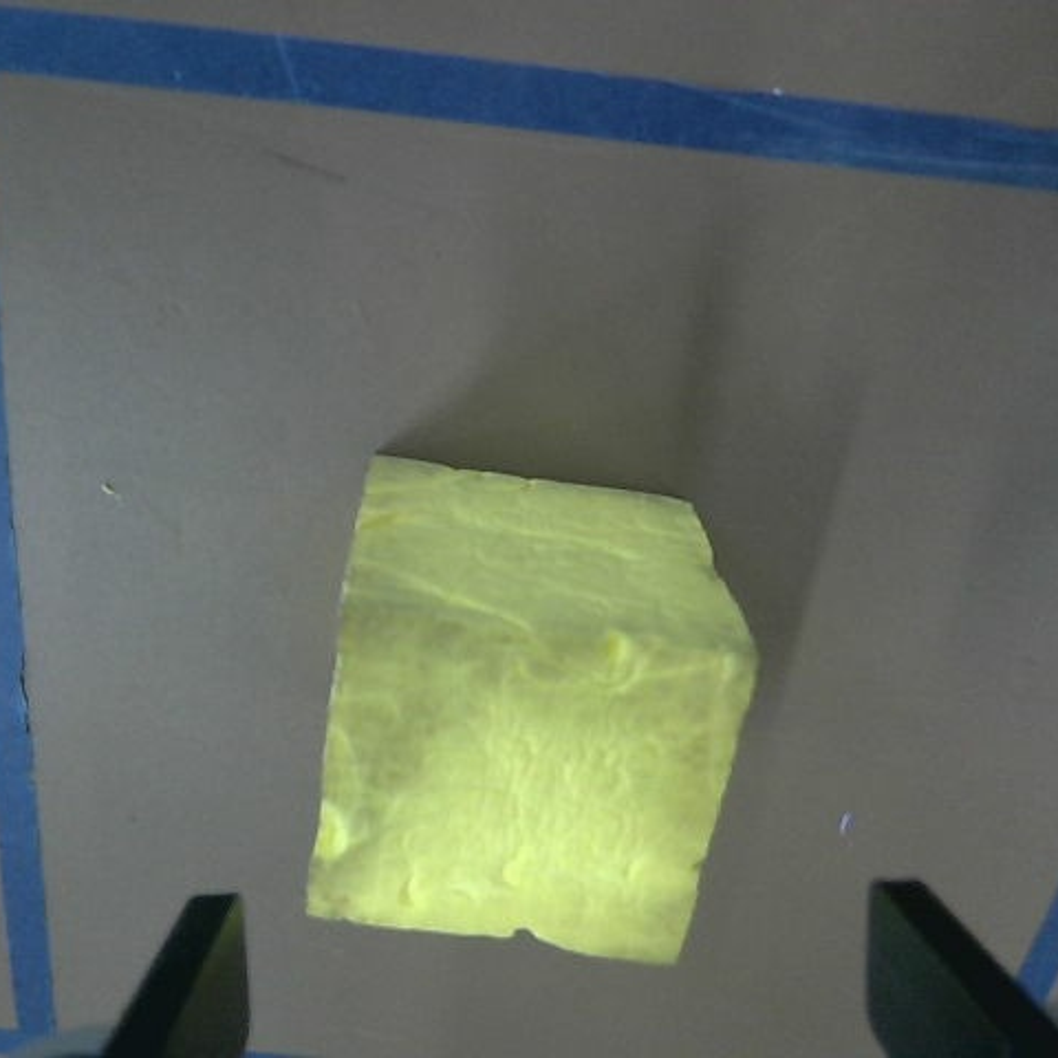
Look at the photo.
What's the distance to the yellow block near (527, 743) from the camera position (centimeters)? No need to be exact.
15 centimeters

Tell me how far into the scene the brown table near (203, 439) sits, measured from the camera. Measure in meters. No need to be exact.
0.19 meters

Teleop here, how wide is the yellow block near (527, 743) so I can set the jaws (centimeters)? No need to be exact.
6 centimeters

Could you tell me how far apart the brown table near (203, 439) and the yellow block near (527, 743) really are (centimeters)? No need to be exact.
9 centimeters

